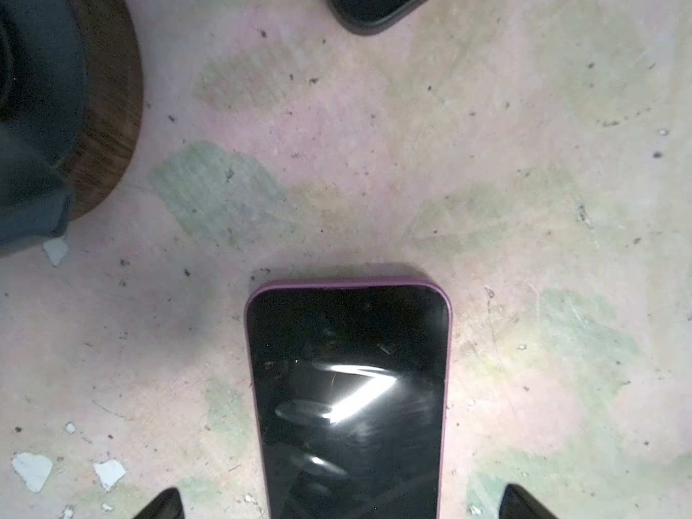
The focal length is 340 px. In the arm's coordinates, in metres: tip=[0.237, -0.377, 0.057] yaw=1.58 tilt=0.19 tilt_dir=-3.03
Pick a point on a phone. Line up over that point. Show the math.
Phone: pixel (348, 419)
Where the gripper would land: (342, 416)
Offset right in the picture ≈ 0.002 m
Offset up in the picture ≈ -0.001 m
Picture right, in the arm's axes = (cos(yaw), sin(yaw)) = (cos(1.58), sin(1.58)) = (-0.009, 1.000)
Picture up, in the arm's axes = (-sin(yaw), cos(yaw)) = (-1.000, -0.009)
Move = offset right × picture right + offset up × picture up = 0.002 × (-0.009, 1.000) + (-0.001) × (-1.000, -0.009) = (0.001, 0.002) m
New position = tip + move = (0.237, -0.377) + (0.001, 0.002) = (0.238, -0.375) m
Distance to move = √(0.001² + 0.002²) = 0.002 m
Lined up already (within 0.02 m)? 0.002 < 0.02, so yes
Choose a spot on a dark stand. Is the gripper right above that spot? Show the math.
Dark stand: pixel (22, 103)
Where the gripper would land: (342, 416)
Offset right in the picture ≈ -0.089 m
Offset up in the picture ≈ 0.097 m
Picture right, in the arm's axes = (cos(yaw), sin(yaw)) = (cos(1.58), sin(1.58)) = (-0.009, 1.000)
Picture up, in the arm's axes = (-sin(yaw), cos(yaw)) = (-1.000, -0.009)
Move = offset right × picture right + offset up × picture up = -0.089 × (-0.009, 1.000) + 0.097 × (-1.000, -0.009) = (-0.096, -0.090) m
New position = tip + move = (0.237, -0.377) + (-0.096, -0.090) = (0.141, -0.467) m
Distance to move = √((-0.096)² + (-0.090)²) = 0.132 m
Lined up (within 0.02 m)? 0.132 ≥ 0.02, so no
